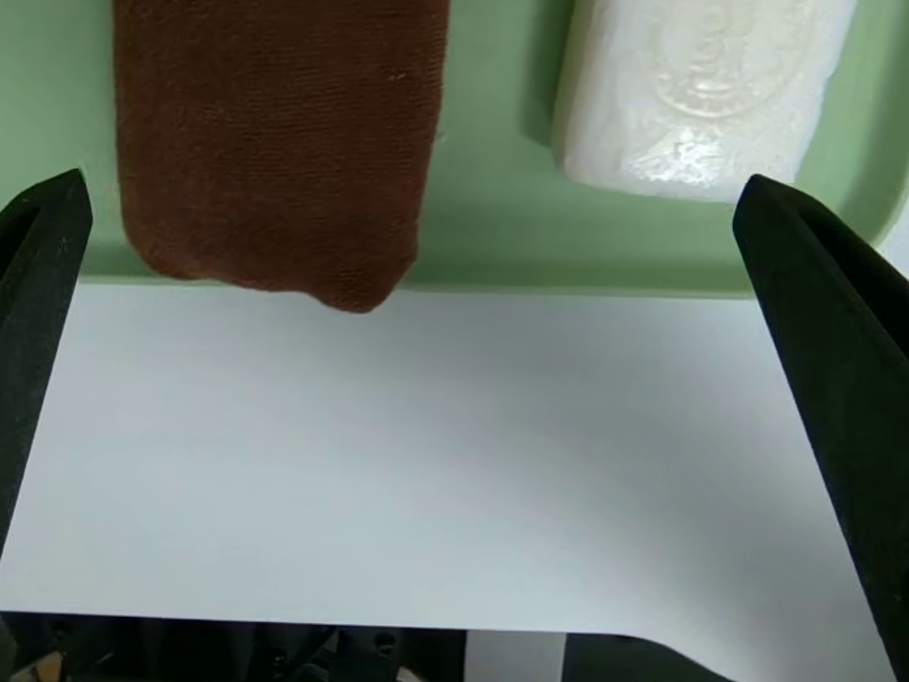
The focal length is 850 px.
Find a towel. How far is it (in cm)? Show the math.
Location: (278, 12)
Edges: (112, 39), (447, 39)
Size in pixels = 447 - 112 = 335 px
True size ≈ 7.4 cm
Depth = focal length × true size / size in pixels = 850 × 7.4 / 335 = 18.8 cm
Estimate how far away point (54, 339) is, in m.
0.103
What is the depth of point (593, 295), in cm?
25.2
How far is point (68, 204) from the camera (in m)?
0.107
